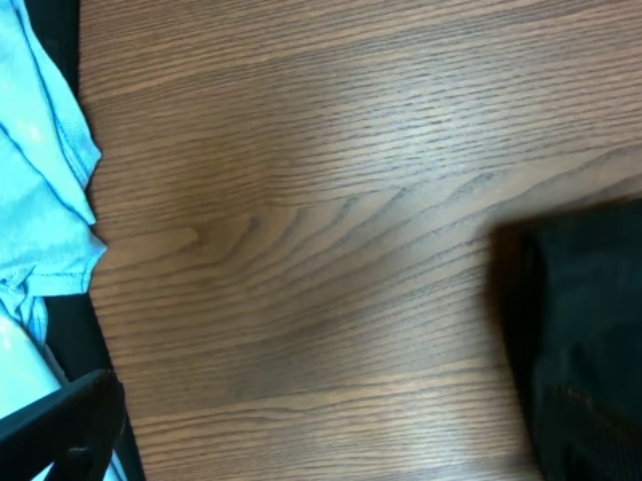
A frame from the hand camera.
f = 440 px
### Could you estimate how far the black fabric at pixel (630, 311) is from the fingertips of the gripper? In centimetres, please. Leave out the unit.
25.9

